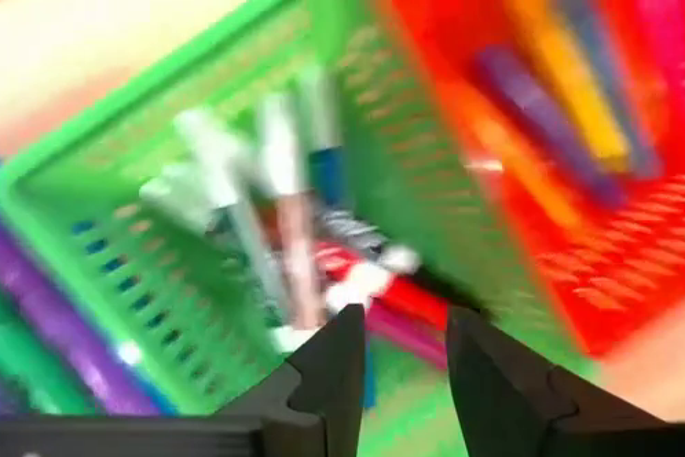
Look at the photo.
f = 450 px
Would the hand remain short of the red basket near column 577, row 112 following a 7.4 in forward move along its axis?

No.

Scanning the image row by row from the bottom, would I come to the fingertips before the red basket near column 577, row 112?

Yes.

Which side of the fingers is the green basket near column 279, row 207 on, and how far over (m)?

Approximately 0.041 m left.

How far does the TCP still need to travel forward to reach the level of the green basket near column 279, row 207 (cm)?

4.6 cm or so.

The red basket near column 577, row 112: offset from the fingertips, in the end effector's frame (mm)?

Move the gripper 67 mm right, 48 mm up and 80 mm forward.

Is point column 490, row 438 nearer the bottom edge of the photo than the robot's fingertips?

Yes.

